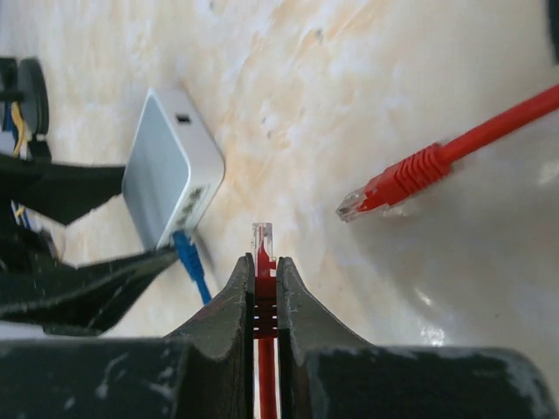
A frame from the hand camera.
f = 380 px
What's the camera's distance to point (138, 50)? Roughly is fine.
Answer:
About 28 cm
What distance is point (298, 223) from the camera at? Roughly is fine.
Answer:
About 18 cm
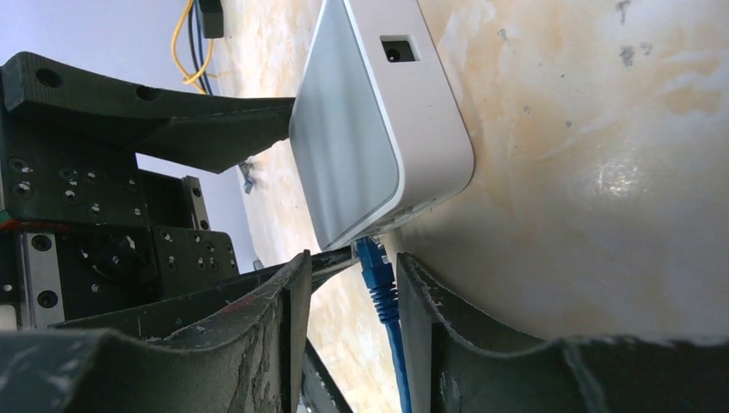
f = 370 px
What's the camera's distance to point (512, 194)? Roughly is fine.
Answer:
About 9 cm
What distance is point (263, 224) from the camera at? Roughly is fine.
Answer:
About 54 cm
